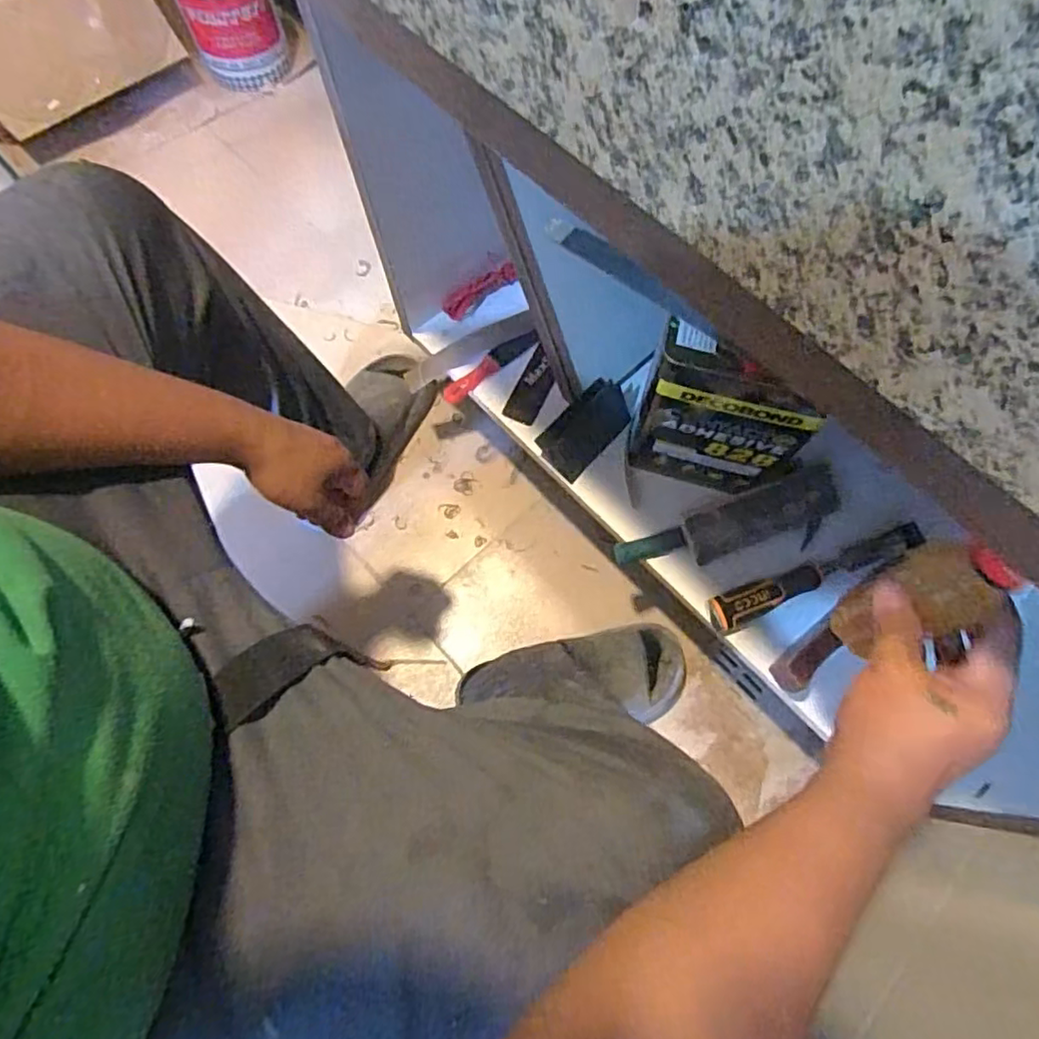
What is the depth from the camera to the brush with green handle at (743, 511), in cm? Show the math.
Edge pixels: (617, 564), (834, 473)
Real size across the line of sight ~ 26.8 cm
Size in pixels = sqrt((834 - 617)**2 + (564 - 473)**2) = 235 px
Focal length ~ 640 px
Distance = focal length * real size / size in pixels = 640 * 26.8 / 235 = 73.0 cm
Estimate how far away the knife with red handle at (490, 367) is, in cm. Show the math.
Edge pixels: (444, 402), (534, 332)
Real size across the line of sight ~ 14.5 cm
Size in pixels = sqrt((534 - 444)**2 + (402 - 332)**2) = 114 px
Distance = focal length * real size / size in pixels = 640 * 14.5 / 114 = 81.4 cm
